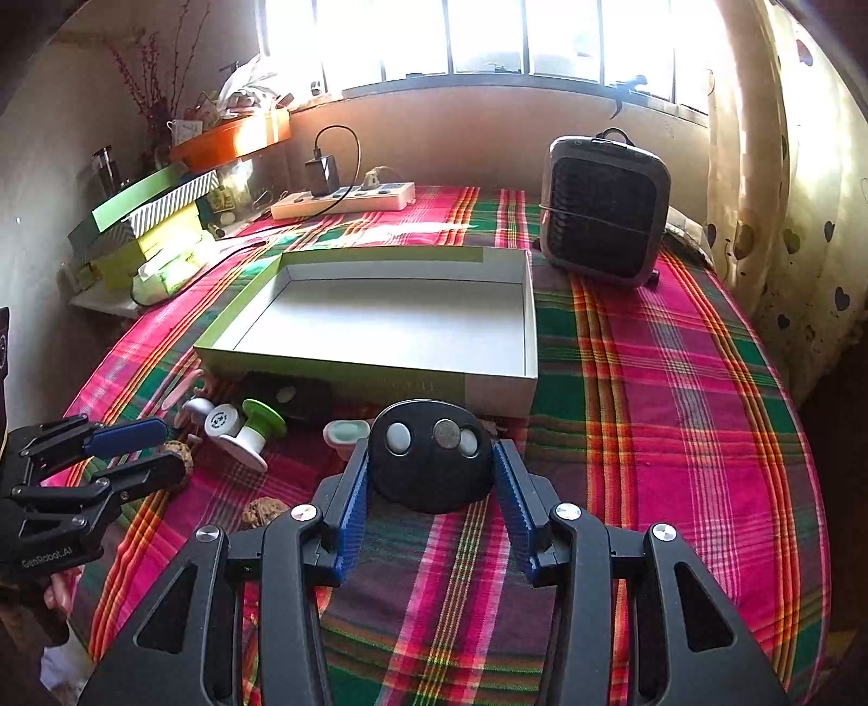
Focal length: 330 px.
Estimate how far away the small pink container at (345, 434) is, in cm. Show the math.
Actual span ≈ 2.0 cm
Edge pixels: (332, 448), (356, 419)
Span in the image = sqrt((356 - 332)^2 + (448 - 419)^2) = 38 px
Depth = focal length * actual span / span in the image = 330 * 2.0 / 38 = 17.4 cm
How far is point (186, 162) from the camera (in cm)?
46.6
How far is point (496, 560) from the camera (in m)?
0.134
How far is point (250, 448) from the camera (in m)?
0.155
